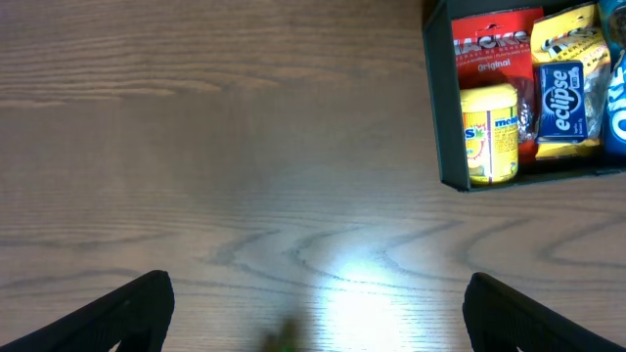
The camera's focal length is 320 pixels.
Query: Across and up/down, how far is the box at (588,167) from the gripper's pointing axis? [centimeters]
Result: 27.3 centimetres to the right, 5.9 centimetres down.
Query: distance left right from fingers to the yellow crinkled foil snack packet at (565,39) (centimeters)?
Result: 24.9 centimetres to the right.
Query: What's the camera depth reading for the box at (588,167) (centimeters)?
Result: 31.5 centimetres.
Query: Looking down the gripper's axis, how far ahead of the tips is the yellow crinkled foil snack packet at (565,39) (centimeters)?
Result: 27.0 centimetres.
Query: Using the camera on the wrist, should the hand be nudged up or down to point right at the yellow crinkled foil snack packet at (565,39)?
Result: Up.
